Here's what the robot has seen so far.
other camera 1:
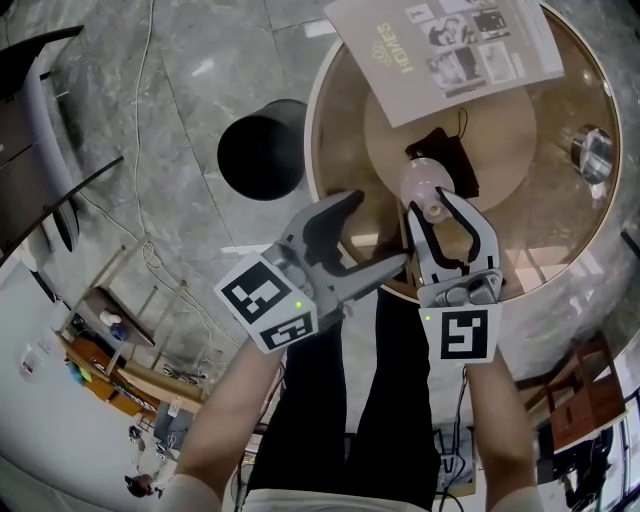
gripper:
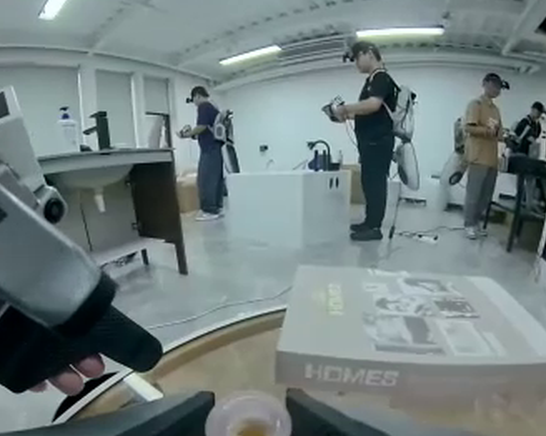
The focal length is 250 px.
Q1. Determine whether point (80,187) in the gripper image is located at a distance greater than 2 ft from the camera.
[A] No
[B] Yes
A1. [B]

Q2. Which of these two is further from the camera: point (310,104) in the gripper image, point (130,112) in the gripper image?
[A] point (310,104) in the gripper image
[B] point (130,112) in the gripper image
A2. [A]

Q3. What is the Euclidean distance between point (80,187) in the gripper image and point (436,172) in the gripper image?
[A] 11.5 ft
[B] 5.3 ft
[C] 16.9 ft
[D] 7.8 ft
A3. [C]

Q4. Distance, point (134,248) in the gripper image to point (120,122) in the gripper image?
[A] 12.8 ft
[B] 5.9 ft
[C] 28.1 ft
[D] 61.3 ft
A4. [A]

